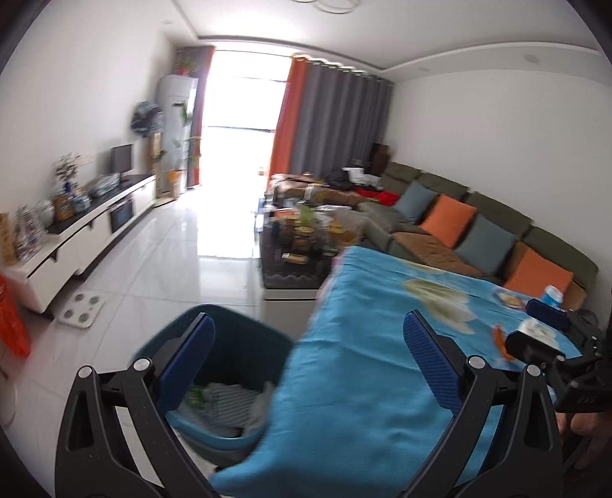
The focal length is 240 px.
The distance from the camera to the surface at [332, 192] is 2.51 meters.
The distance from the camera to the surface at [373, 50] is 2.37 meters.
The distance from the camera to the surface at [302, 175] is 3.75 meters.
The distance from the camera to the surface at [427, 97] is 2.64 meters.
The distance from the camera to the surface at [353, 61] is 2.91 meters.
The distance from the camera to the surface at [215, 234] is 2.17 meters.
